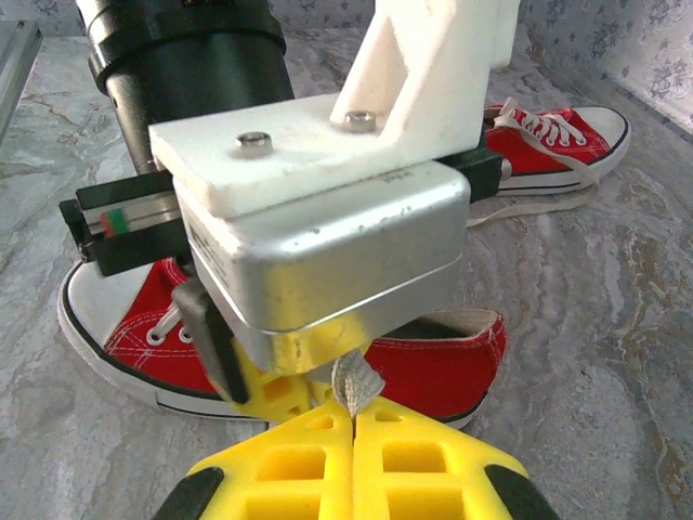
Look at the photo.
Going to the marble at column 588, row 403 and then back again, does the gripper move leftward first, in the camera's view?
no
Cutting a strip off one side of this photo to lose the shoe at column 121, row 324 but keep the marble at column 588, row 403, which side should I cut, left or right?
left
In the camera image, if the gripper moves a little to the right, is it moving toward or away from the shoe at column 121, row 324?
away from
